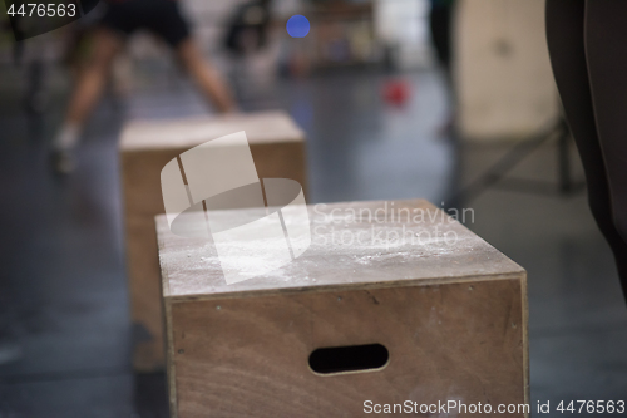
Order the hand hole cutout in box at 349,359 and point 605,333 by distance to the camera: which is closest? Tell me briefly.
Answer:
Closer: the hand hole cutout in box at 349,359
how far is it the hand hole cutout in box at 349,359 to the wooden plyo box at 149,202
(Unit: metres) Tell me briefly.
Answer:
Looks like 0.85 m.
Please tell me the depth of the wooden plyo box at 149,202 as seen from the camera. (Unit: metres) Answer in a sentence.
Answer:
I'd say 2.61 m.
Depth reading at point 551,294? (Unit: metres) Answer in a sentence.
Answer:
That's 2.88 m.
In terms of distance to the camera, which is greater: point 88,348 or point 596,15? Tell me briefly.
Answer:
point 88,348
